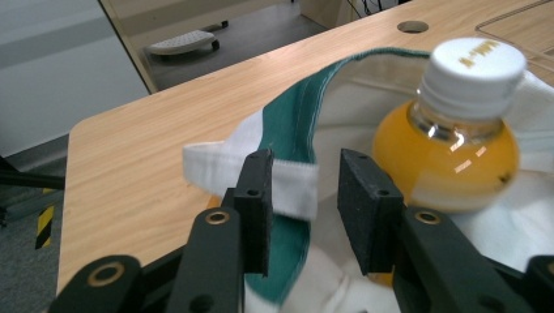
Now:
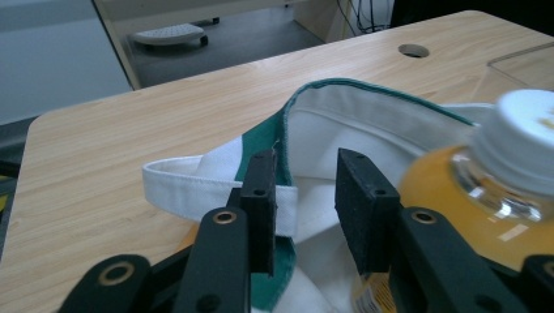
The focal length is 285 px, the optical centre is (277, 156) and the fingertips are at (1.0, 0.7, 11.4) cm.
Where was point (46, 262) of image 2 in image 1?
[96, 239]
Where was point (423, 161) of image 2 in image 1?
[389, 118]
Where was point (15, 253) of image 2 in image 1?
[71, 234]
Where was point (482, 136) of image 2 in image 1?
[426, 81]
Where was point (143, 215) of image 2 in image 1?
[170, 197]
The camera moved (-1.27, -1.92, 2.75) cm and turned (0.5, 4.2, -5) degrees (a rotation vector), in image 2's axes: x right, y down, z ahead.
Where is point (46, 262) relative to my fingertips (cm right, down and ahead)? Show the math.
Match in image 1: (96, 239)
Lens distortion: small
Corrected for the turn = (96, 239) rotated by (-0.5, -4.2, 5) degrees = (58, 228)
Shift in y = 228 - 262 = -34 px
Pixels from centre = 228 - 156 = 72 px
Depth = (focal length * move down - pixels from centre * move ahead) / shift = (285 * (-1.92) - 72 * 2.75) / (-34) = (-547.2 - 198) / (-34) = -745.2 / (-34) = 21.9 cm
Right of the camera ~ -18.0 cm
Down from the camera ~ 8.3 cm
Offset = (right, down, depth) - fingertips = (-18.0, 8.3, 21.9) - (1.0, 0.7, 11.4) = (-19.0, 7.6, 10.5) cm
Between the fingers? no
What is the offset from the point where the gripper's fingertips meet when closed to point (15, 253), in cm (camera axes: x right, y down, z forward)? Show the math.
Match in image 1: (71, 234)
Lens distortion: small
Corrected for the turn = (71, 234) rotated by (-0.5, -4.2, 5) degrees = (30, 221)
Shift in y = 221 - 253 = -32 px
Pixels from centre = 221 - 156 = 65 px
Depth = (focal length * move down - pixels from centre * move ahead) / shift = (285 * (-1.92) - 65 * 2.75) / (-32) = (-547.2 - 178.75) / (-32) = -725.95 / (-32) = 22.7 cm
Right of the camera ~ -21.1 cm
Down from the camera ~ 7.8 cm
Offset = (right, down, depth) - fingertips = (-21.1, 7.8, 22.7) - (1.0, 0.7, 11.4) = (-22.1, 7.1, 11.3) cm
Between the fingers? no
